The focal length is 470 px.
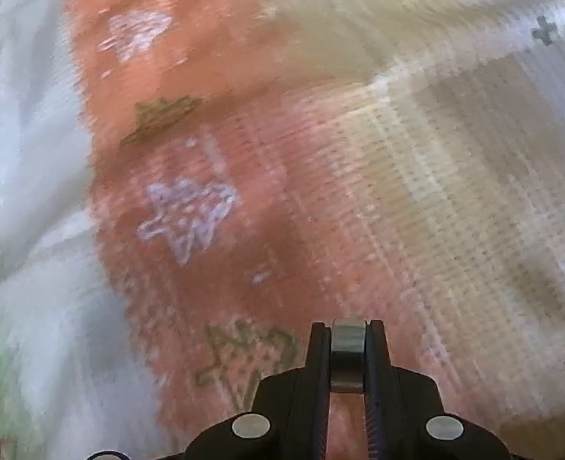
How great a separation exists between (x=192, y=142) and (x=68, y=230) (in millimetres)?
69

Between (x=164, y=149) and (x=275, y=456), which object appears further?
(x=164, y=149)

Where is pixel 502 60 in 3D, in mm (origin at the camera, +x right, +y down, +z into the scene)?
(103, -81, 194)

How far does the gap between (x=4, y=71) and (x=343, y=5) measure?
0.222 metres

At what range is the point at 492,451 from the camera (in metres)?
0.067

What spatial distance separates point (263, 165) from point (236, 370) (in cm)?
8.6

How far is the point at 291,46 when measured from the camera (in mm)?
220

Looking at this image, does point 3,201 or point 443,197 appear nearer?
point 443,197

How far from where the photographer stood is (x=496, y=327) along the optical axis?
16.2 cm

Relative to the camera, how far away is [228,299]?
0.185m

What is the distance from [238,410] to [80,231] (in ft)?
0.338

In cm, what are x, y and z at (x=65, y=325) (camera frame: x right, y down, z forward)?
(-9.7, 4.2, 18.9)

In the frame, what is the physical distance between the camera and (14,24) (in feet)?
0.904

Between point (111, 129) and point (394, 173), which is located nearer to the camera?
point (394, 173)

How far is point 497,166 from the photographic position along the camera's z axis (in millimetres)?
182

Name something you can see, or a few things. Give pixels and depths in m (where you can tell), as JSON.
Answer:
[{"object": "small silver ring", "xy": [349, 337]}, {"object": "patterned cloth", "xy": [262, 103], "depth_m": 0.202}]

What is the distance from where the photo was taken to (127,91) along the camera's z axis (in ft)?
0.769

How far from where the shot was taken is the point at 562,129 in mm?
180
